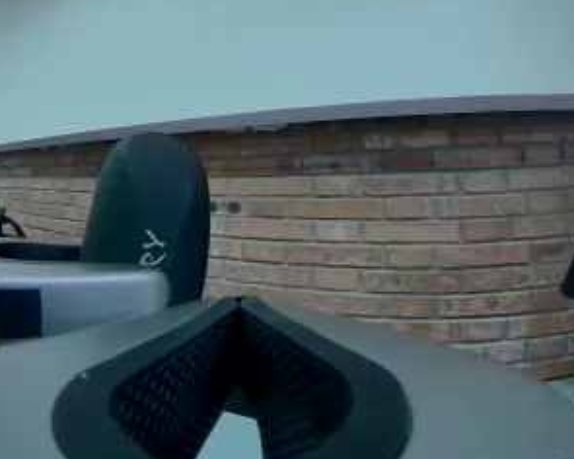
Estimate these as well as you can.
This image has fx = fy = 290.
shallower of the surface at [364, 70] and the surface at [345, 244]: surface at [364, 70]
estimated 3D distance, the surface at [366, 183] to the surface at [325, 172] (metres): 0.110
est. distance the surface at [364, 70] to the surface at [450, 294] (metres): 0.570
measured distance the surface at [271, 69] to the surface at [345, 244] (metres): 0.491
camera range to the surface at [325, 172] (metres): 0.775
measured depth of the surface at [450, 294] (metres): 0.691
